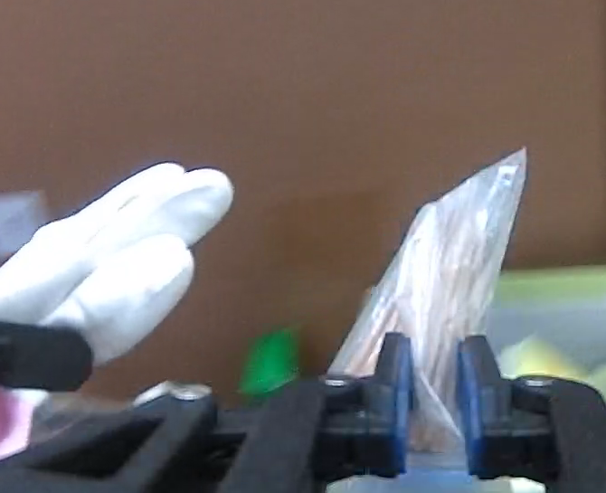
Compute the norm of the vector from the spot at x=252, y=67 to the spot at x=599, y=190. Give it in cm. 21.7
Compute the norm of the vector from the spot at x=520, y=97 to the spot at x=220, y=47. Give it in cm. 18.0
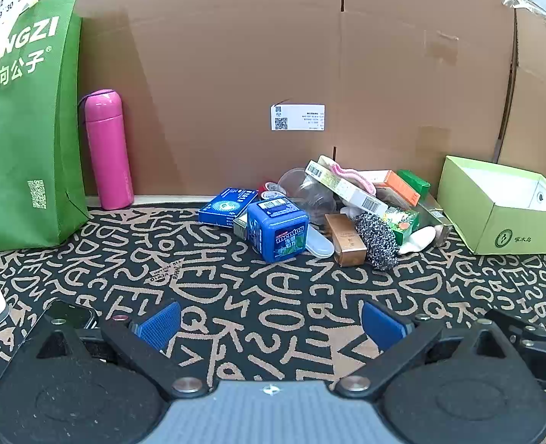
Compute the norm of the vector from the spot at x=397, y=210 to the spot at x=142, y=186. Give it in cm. 41.1
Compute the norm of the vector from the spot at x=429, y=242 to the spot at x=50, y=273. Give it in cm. 49.1
